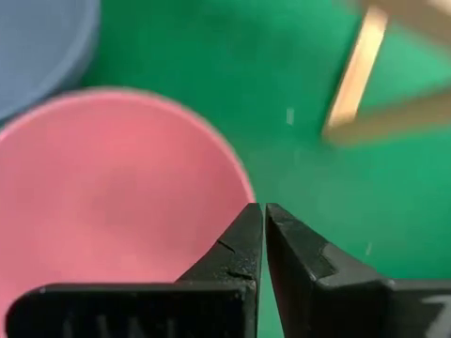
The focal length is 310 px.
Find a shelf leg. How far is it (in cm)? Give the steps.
Location: (358, 66)
Edges: (344, 70), (368, 78)
Apparent size = √((368 - 344)² + (78 - 70)²) = 25 px
Actual size ≈ 2.2 cm
Depth = focal length · actual size / apparent size = 310 · 2.2 / 25 = 27.3 cm
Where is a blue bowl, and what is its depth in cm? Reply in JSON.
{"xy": [7, 57], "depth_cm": 22.2}
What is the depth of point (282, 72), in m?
0.252
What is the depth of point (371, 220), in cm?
26.3
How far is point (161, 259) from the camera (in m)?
0.232
